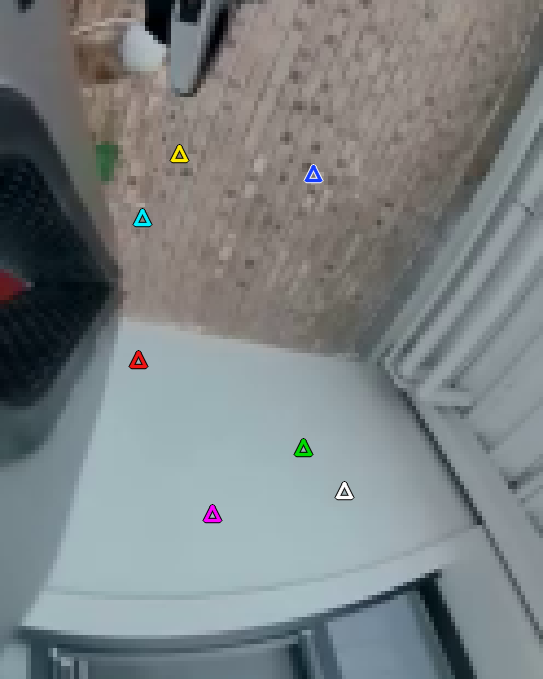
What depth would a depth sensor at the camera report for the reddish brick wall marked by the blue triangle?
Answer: Approx. 108.3cm
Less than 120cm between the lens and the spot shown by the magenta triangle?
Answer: Yes
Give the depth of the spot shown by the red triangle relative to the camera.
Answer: Approx. 122.2cm
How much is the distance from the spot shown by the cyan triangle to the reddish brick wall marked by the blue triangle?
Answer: Approx. 68.3cm
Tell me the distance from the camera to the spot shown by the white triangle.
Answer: Approx. 116.0cm
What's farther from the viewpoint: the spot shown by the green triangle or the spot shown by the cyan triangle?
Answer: The spot shown by the green triangle
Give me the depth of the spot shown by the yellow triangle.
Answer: Approx. 93.2cm
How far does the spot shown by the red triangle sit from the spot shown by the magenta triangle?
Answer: Approx. 65.4cm
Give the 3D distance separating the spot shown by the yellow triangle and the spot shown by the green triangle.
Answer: Approx. 120.5cm
